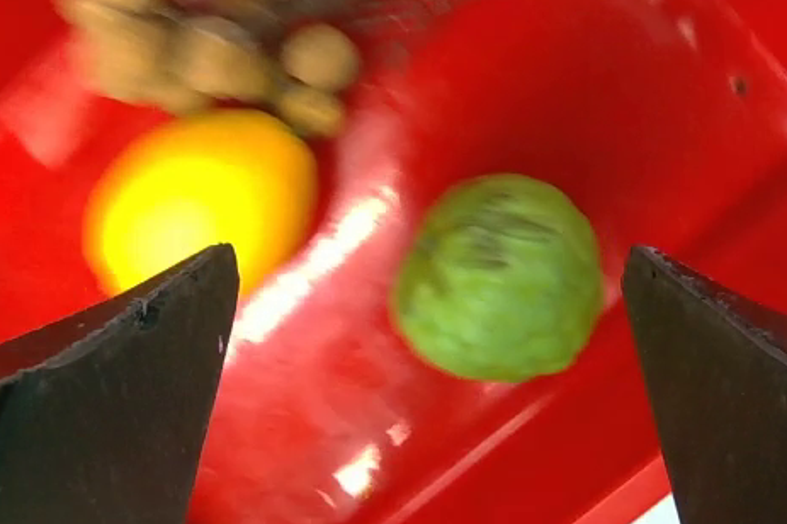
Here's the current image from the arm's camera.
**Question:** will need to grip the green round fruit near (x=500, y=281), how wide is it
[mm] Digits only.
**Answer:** 66

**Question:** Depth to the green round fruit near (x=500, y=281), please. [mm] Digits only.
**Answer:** 203

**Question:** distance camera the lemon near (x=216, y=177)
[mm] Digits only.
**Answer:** 230

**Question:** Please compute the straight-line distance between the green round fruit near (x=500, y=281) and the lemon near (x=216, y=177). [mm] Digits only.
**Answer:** 103

